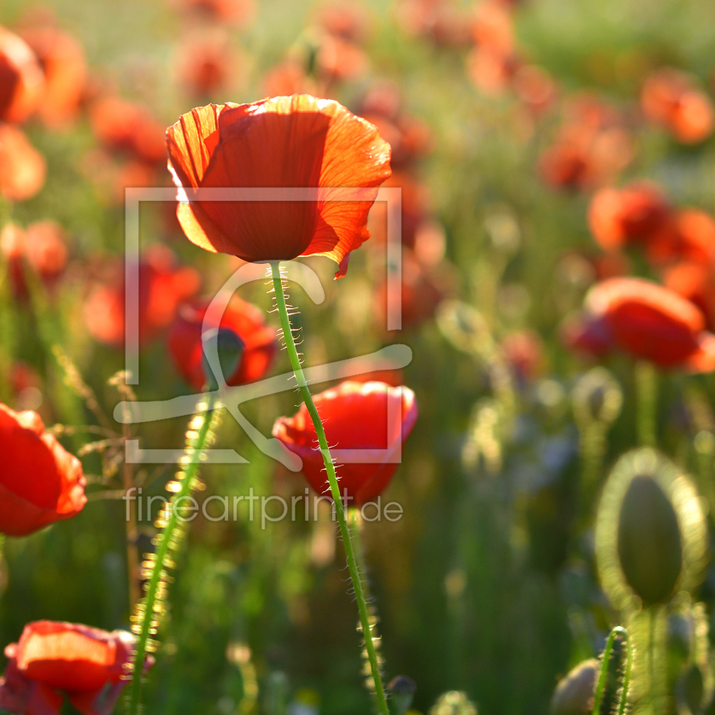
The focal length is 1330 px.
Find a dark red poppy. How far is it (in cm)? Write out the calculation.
Pixel: (274, 164)
Endpoints: (171, 170), (379, 183)
Size in pixels = √((379 − 171)² + (183 − 170)²) = 208 px
True size ≈ 5.8 cm
Depth = focal length × true size / size in pixels = 1330 × 5.8 / 208 = 37.1 cm
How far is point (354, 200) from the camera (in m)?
0.372
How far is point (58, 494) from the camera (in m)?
0.395
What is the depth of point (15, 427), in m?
0.391
